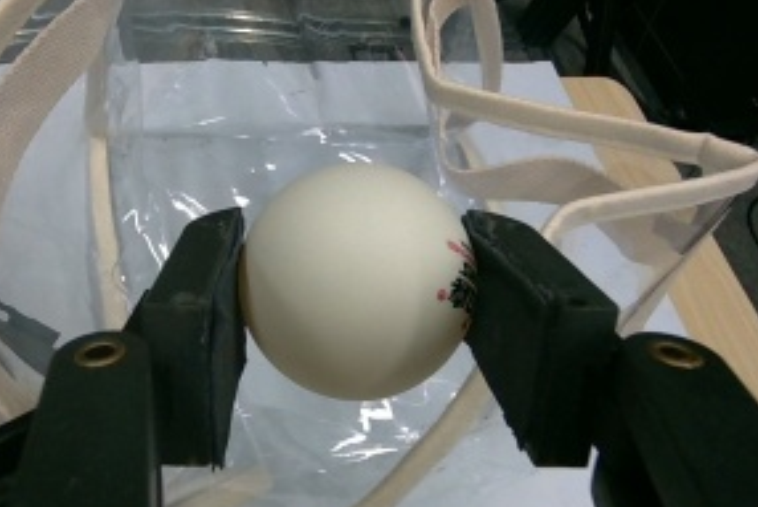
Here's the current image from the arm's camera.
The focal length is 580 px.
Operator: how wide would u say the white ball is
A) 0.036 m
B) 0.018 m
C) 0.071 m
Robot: A
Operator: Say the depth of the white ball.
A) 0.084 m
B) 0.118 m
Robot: A
